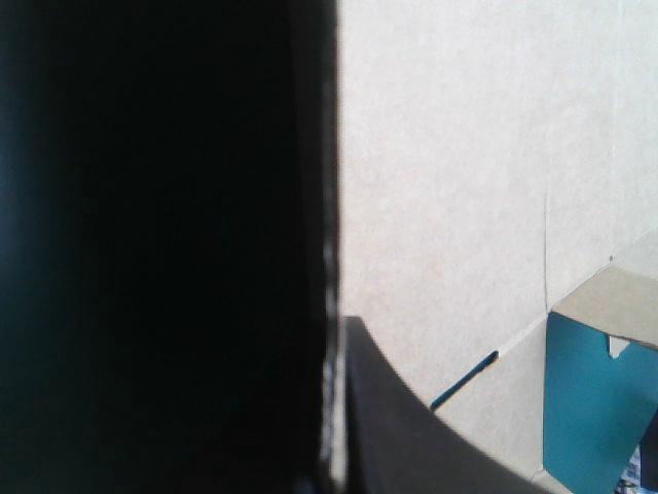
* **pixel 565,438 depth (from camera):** 34.2 cm
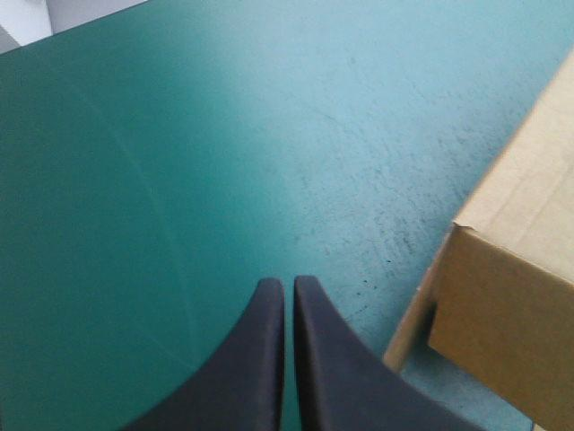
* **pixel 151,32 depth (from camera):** 54.4 cm
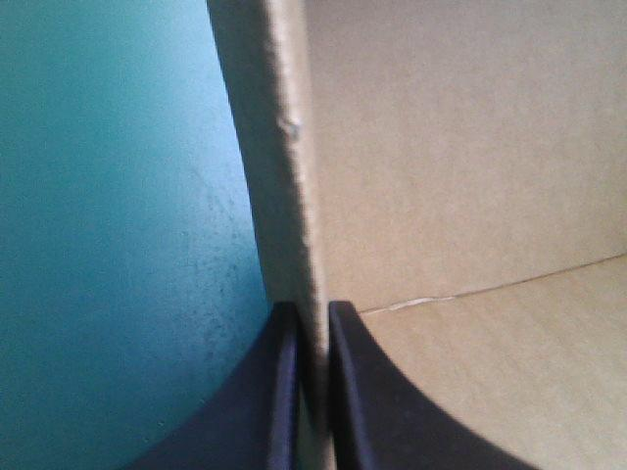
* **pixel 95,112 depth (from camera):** 36.3 cm
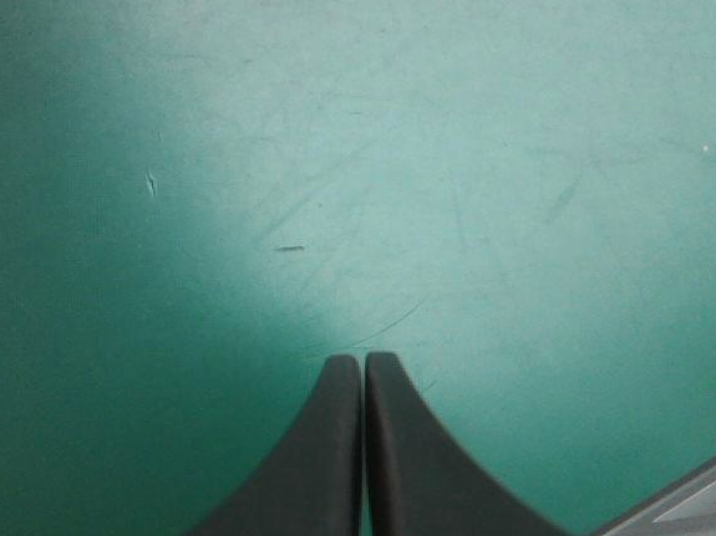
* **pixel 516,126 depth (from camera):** 21.8 cm
